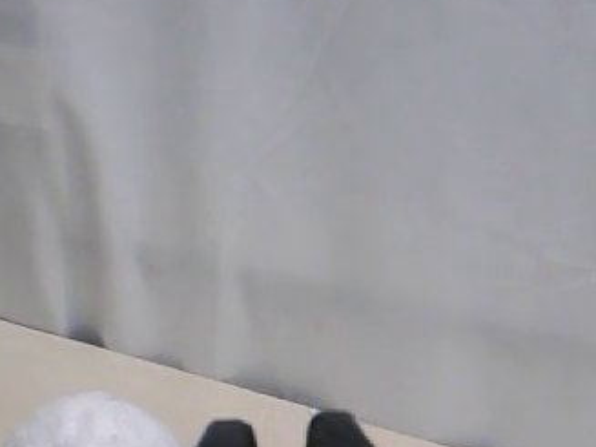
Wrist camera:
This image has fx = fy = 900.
(1) i need the depth for the spot at (352, 2)
Solution: Around 0.71 m.
(2) i need the depth for the spot at (582, 24)
Solution: Around 0.65 m.
(3) i need the depth for the spot at (529, 362)
Solution: Around 0.73 m.
(4) i need the depth for the spot at (452, 431)
Solution: Around 0.77 m.
(5) i need the depth for the spot at (562, 123)
Solution: Around 0.67 m.
(6) i need the depth for the spot at (112, 252)
Solution: Around 0.86 m.
(7) Is the spot at (494, 259) more than 1 m from where the picture was taken?
Solution: No.
(8) Say how far the spot at (582, 24) is from the spot at (112, 252).
Solution: I'd say 0.46 m.
